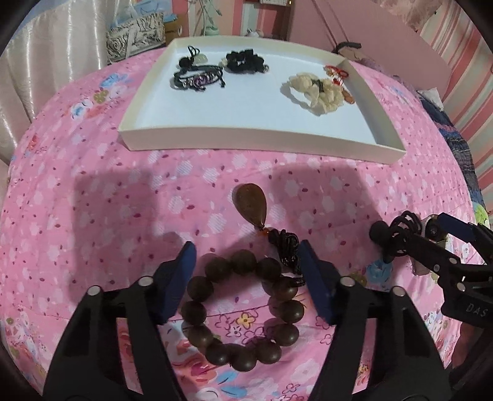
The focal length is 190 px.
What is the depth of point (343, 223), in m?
0.161
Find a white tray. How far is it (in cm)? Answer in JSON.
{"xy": [262, 140], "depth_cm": 16.9}
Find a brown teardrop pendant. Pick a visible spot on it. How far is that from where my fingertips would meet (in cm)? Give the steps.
Where the fingertips would meet: at (245, 246), depth ≈ 13.1 cm
Brown teardrop pendant: at (251, 205), depth ≈ 15.4 cm
Forward = object depth − fingertip depth = 15.4 − 13.1 = 2.3 cm
Right of the fingertips ≈ 0.5 cm
Down from the fingertips ≈ -2.8 cm
Distance = √(forward² + right² + down²) = √(2.3² + 0.5² + (-2.8)²) = 3.7 cm
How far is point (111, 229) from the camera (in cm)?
13.7
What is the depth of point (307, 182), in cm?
17.5
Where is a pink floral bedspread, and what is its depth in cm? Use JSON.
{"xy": [92, 216], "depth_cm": 13.8}
